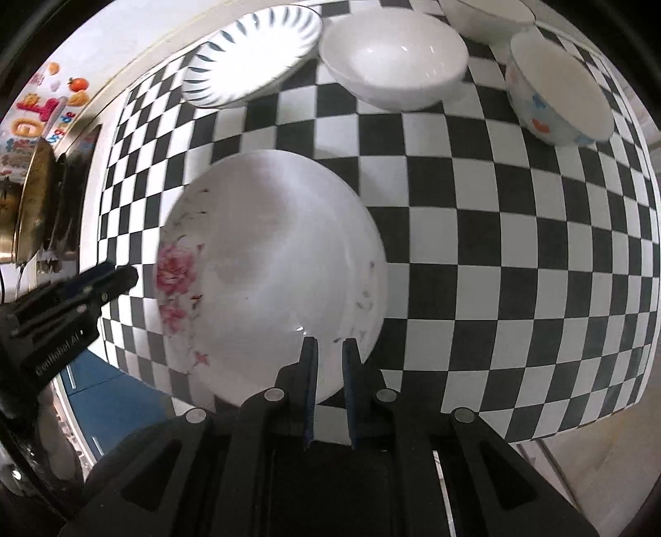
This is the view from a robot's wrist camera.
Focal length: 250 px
The spot at pixel x=122, y=297 and the spot at pixel x=387, y=221: which is further from the camera?

The spot at pixel x=122, y=297.

What's the camera depth reading for the spot at pixel x=502, y=199? In centimeters, please.

16.2 centimetres.

I need to know: is the spot at pixel x=519, y=404 over 30 centimetres from the camera?

No.

How far into the scene is the spot at pixel x=407, y=254, counting from the camera? In centimeters, please.

18.5 centimetres.

